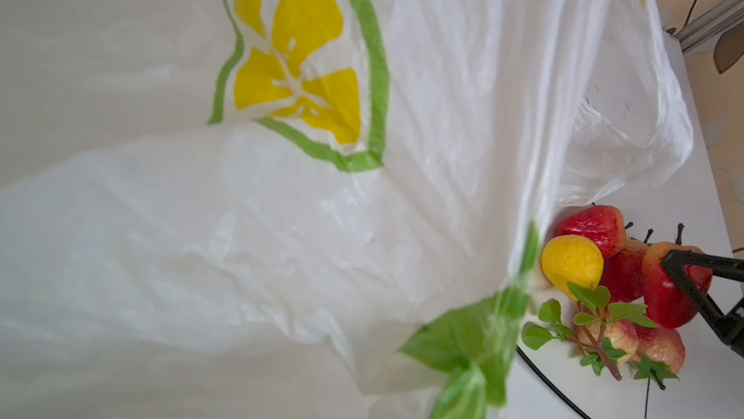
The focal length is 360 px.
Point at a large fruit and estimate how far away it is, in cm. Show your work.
Pixel: (597, 222)
Endpoints: (572, 215), (625, 240)
Size in pixels = sqrt((625 - 572)**2 + (240 - 215)**2) = 59 px
Real size ~ 6.1 cm
Distance = focal length * real size / size in pixels = 360 * 6.1 / 59 = 37.2 cm
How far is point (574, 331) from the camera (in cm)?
36.8
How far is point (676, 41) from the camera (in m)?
0.691
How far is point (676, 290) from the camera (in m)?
0.321
